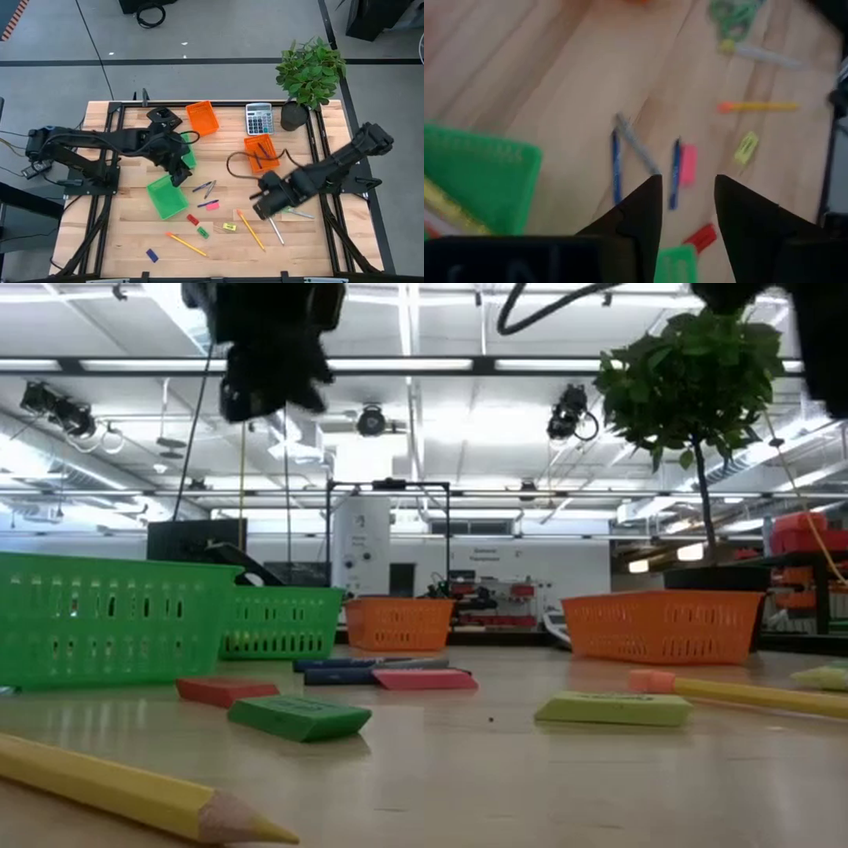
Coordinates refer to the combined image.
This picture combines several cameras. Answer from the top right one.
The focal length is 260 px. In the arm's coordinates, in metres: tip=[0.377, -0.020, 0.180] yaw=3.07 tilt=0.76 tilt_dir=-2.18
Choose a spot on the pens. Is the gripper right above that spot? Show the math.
Pens: at (639, 149)
Where the gripper would land: (602, 206)
Gap right in the picture ≈ 0.038 m
Gap up in the picture ≈ 0.066 m
Picture right, in the arm's axes = (cos(yaw), sin(yaw)) = (cos(3.07), sin(3.07)) = (-0.997, 0.072)
Picture up, in the arm's axes = (-sin(yaw), cos(yaw)) = (-0.072, -0.997)
Move = gap right · picture right + gap up · picture up = 0.038 · (-0.997, 0.072) + 0.066 · (-0.072, -0.997) = (-0.043, -0.063) m
New position = tip + move = (0.377, -0.020) + (-0.043, -0.063) = (0.334, -0.083) m
Length of the move = √((-0.043)² + (-0.063)²) = 0.076 m
Lined up (within 0.02 m)? 0.076 ≥ 0.02, so no
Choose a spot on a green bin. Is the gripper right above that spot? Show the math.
Green bin: at (470, 177)
Where the gripper would land: (602, 206)
Gap right in the picture ≈ -0.120 m
Gap up in the picture ≈ 0.022 m
Picture right, in the arm's axes = (cos(yaw), sin(yaw)) = (cos(3.07), sin(3.07)) = (-0.997, 0.072)
Picture up, in the arm's axes = (-sin(yaw), cos(yaw)) = (-0.072, -0.997)
Move = gap right · picture right + gap up · picture up = -0.120 · (-0.997, 0.072) + 0.022 · (-0.072, -0.997) = (0.118, -0.031) m
New position = tip + move = (0.377, -0.020) + (0.118, -0.031) = (0.495, -0.051) m
Length of the move = √(0.118² + (-0.031)²) = 0.122 m
Lined up (within 0.02 m)? 0.122 ≥ 0.02, so no
